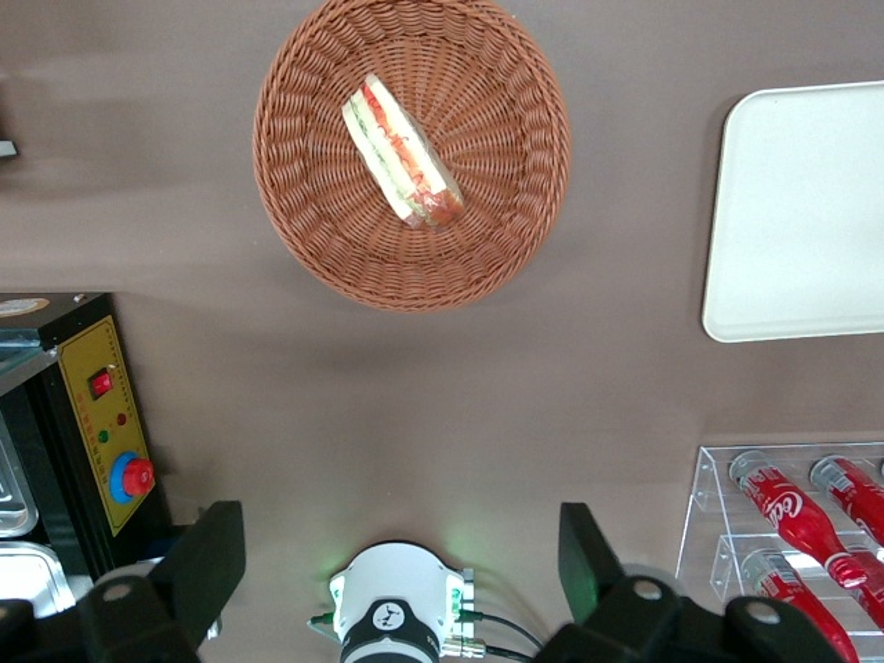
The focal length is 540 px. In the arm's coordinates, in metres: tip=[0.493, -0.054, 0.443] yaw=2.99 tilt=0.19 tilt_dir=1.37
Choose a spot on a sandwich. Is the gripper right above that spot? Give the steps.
Sandwich: at (398, 154)
Where the gripper would land: (434, 245)
Error right in the picture ≈ -0.027 m
Error up in the picture ≈ 0.095 m
Picture right, in the arm's axes = (cos(yaw), sin(yaw)) = (cos(2.99), sin(2.99)) = (-0.989, 0.151)
Picture up, in the arm's axes = (-sin(yaw), cos(yaw)) = (-0.151, -0.989)
Move = error right · picture right + error up · picture up = -0.027 · (-0.989, 0.151) + 0.095 · (-0.151, -0.989) = (0.012, -0.098) m
Target = tip + move = (0.493, -0.054) + (0.012, -0.098) = (0.505, -0.152) m
Distance to move = √(0.012² + (-0.098)²) = 0.099 m
Lined up (within 0.02 m)? 0.099 ≥ 0.02, so no
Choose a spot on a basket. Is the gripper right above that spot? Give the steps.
Basket: at (477, 254)
Where the gripper would land: (434, 245)
Error right in the picture ≈ 0.045 m
Error up in the picture ≈ -0.008 m
Picture right, in the arm's axes = (cos(yaw), sin(yaw)) = (cos(2.99), sin(2.99)) = (-0.989, 0.151)
Picture up, in the arm's axes = (-sin(yaw), cos(yaw)) = (-0.151, -0.989)
Move = error right · picture right + error up · picture up = 0.045 · (-0.989, 0.151) + (-0.008) · (-0.151, -0.989) = (-0.043, 0.015) m
Target = tip + move = (0.493, -0.054) + (-0.043, 0.015) = (0.450, -0.039) m
Distance to move = √((-0.043)² + 0.015²) = 0.046 m
Lined up (within 0.02 m)? 0.046 ≥ 0.02, so no
